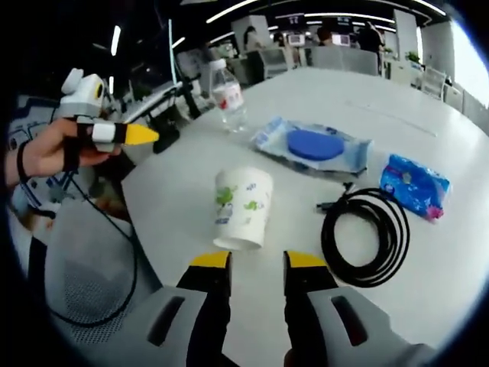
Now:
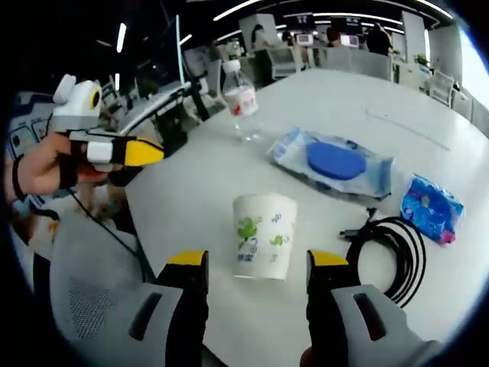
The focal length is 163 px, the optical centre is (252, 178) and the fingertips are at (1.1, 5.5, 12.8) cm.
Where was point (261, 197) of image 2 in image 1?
[239, 170]
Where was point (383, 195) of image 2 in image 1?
[359, 170]
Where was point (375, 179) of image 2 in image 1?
[352, 158]
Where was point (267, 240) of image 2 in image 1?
[242, 205]
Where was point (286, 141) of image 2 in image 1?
[268, 130]
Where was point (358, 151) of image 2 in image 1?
[337, 135]
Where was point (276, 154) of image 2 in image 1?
[259, 141]
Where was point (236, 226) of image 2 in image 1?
[215, 196]
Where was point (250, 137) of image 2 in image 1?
[237, 129]
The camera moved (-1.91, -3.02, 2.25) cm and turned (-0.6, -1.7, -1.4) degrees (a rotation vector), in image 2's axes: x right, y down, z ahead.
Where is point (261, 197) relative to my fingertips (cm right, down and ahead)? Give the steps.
In image 1: (239, 170)
Lens distortion: small
Without the rotation = (239, 170) rotated by (0.6, 1.7, 1.4) degrees = (244, 168)
Parallax in y = 168 - 197 = -29 px
Pixels from centre = 168 - 178 = -10 px
Depth = (focal length × move down - pixels from centre × move ahead) / parallax = (163 × (-3.02) - (-10) × 2.25) / (-29) = (-492.26 - (-22.5)) / (-29) = -469.76 / (-29) = 16.2 cm
Right of the camera = (x - centre x) × depth / focal length = (261 - 252) × 16.2 / 163 = 0.9 cm
Down from the camera = (y - centre y) × depth / focal length = (197 - 178) × 16.2 / 163 = 1.9 cm
Offset = (right, down, depth) - fingertips = (0.9, 1.9, 16.2) - (1.1, 5.5, 12.8) = (-0.2, -3.6, 3.4) cm
If I closed now, would that point be between the fingertips? no
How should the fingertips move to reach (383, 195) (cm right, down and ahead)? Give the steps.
In image 1: (359, 170)
Lens distortion: too large to triangulate
Estimated depth ≈ 15.7 cm
Right of the camera ≈ 16.9 cm
Down from the camera ≈ 2.1 cm
Offset = (right, down, depth) - fingertips = (16.9, 2.1, 15.7) - (1.1, 5.5, 12.8) = (15.8, -3.4, 2.9) cm
If I closed now, would that point be between the fingertips? no
